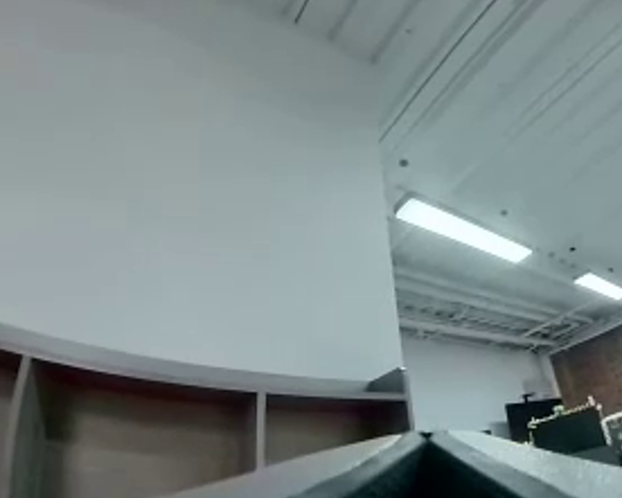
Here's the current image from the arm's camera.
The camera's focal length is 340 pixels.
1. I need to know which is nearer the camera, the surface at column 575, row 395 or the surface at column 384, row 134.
The surface at column 384, row 134.
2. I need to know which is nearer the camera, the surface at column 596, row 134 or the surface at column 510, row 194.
The surface at column 596, row 134.
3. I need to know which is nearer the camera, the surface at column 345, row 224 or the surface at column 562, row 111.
The surface at column 345, row 224.
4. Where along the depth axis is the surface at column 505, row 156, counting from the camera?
6.7 feet.
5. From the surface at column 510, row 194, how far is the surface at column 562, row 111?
2.6 feet.
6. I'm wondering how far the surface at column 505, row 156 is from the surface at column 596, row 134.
2.3 feet.
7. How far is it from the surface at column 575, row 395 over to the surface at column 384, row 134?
16.5 feet.
